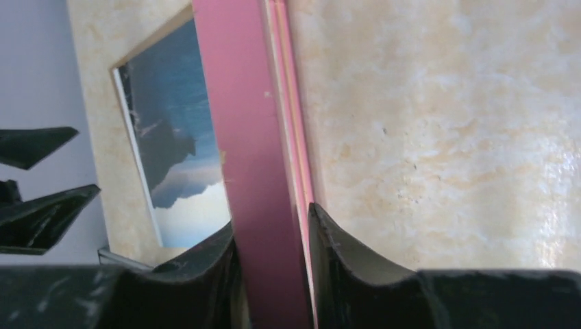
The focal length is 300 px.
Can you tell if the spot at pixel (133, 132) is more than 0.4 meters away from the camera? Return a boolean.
true
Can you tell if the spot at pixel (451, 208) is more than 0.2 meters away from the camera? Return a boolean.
true
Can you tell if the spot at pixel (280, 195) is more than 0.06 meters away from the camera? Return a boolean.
true
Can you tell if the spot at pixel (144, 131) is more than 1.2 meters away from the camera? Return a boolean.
false
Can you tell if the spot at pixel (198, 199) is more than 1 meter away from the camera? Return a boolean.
false
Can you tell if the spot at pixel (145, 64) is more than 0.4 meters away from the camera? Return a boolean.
true
